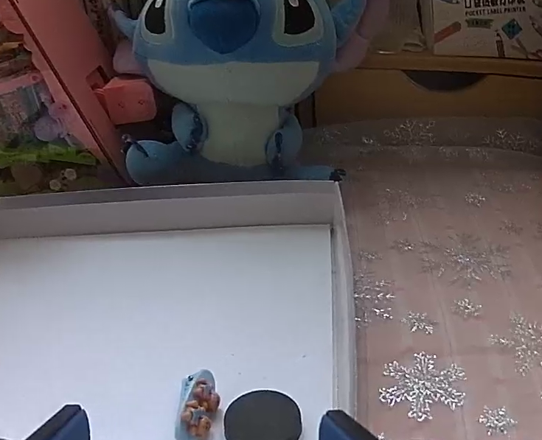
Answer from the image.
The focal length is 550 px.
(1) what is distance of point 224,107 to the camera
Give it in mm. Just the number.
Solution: 386
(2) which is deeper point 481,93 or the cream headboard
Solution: not in this picture
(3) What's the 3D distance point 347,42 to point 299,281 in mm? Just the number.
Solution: 208
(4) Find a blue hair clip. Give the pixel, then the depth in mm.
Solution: 199,408, 222 millimetres
